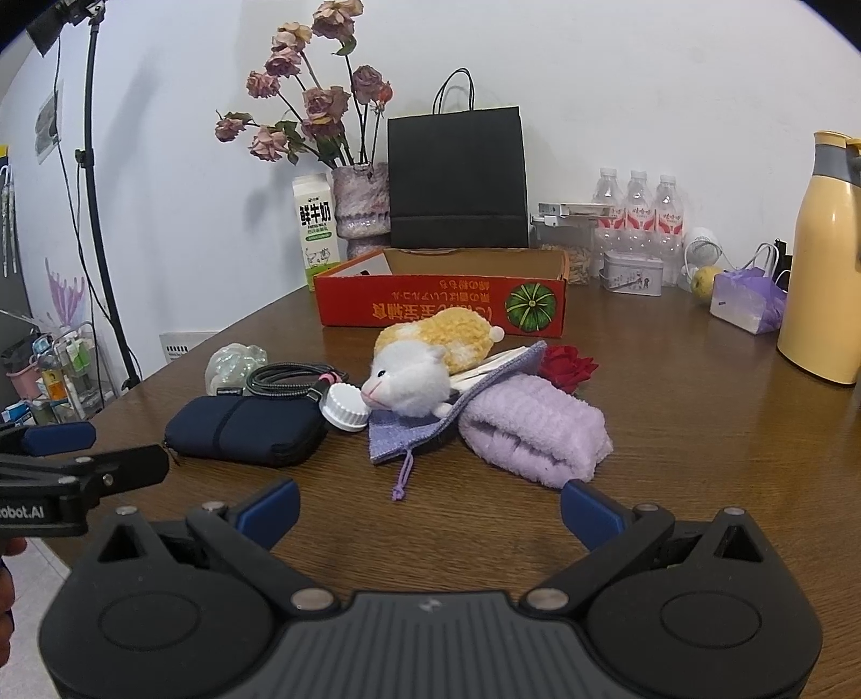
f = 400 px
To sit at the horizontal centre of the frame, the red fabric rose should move left.
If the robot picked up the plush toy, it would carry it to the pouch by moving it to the left in the frame.
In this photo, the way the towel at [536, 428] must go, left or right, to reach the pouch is left.
